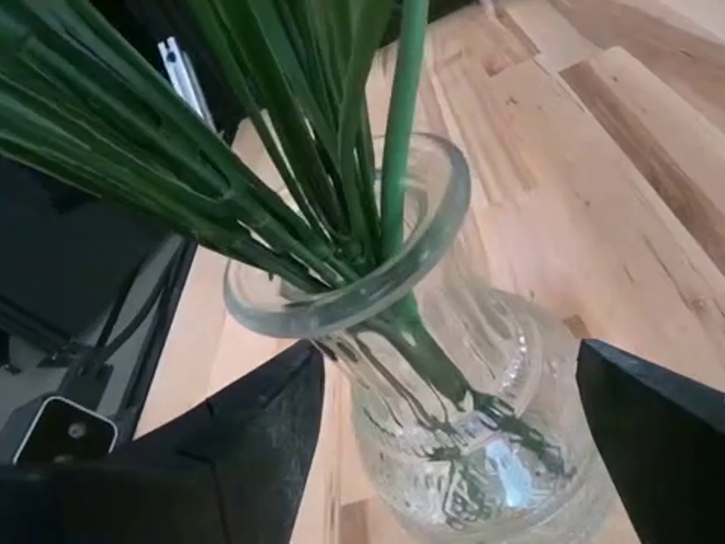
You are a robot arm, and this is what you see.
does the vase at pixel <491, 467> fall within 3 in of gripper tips yes
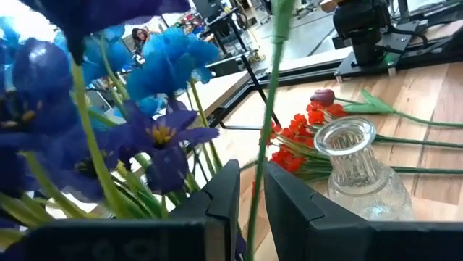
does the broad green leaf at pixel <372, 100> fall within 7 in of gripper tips no
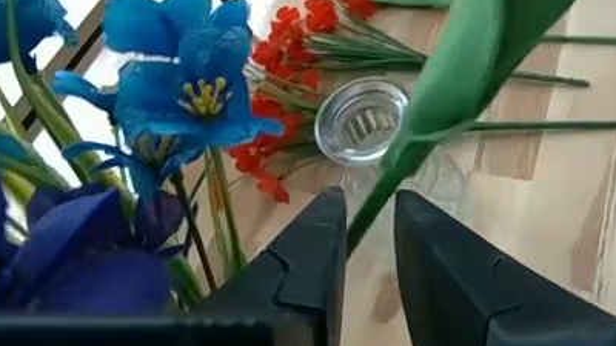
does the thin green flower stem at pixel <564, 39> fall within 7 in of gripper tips no
